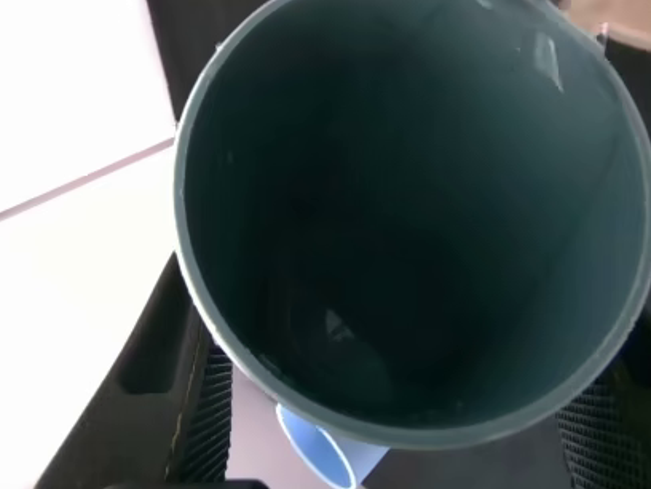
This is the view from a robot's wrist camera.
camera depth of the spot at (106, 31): 42.7 centimetres
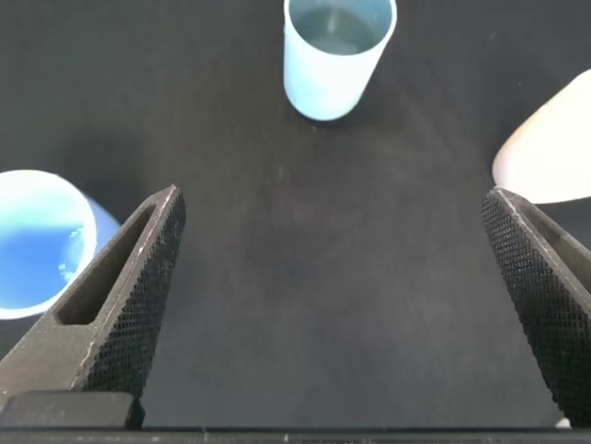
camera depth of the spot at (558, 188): 27.6 centimetres
